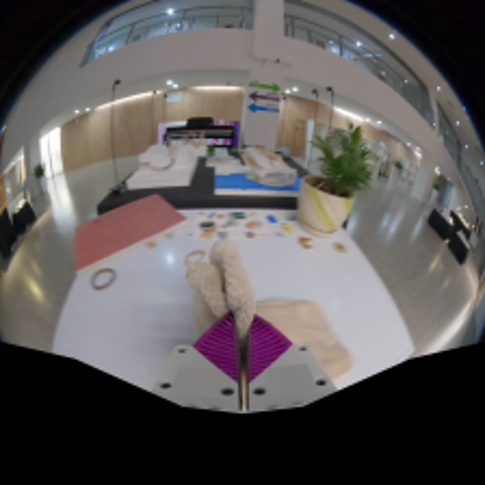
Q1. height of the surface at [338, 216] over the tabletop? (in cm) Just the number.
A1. 9.2

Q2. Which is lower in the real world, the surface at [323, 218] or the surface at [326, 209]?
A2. surface at [323, 218]

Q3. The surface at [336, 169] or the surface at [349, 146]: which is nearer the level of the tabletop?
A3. surface at [336, 169]

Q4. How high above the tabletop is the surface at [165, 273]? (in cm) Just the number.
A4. 0.0

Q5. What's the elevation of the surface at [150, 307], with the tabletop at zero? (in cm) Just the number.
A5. 0.0

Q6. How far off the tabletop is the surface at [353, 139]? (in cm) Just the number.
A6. 32.0

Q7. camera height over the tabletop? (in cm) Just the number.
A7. 31.1

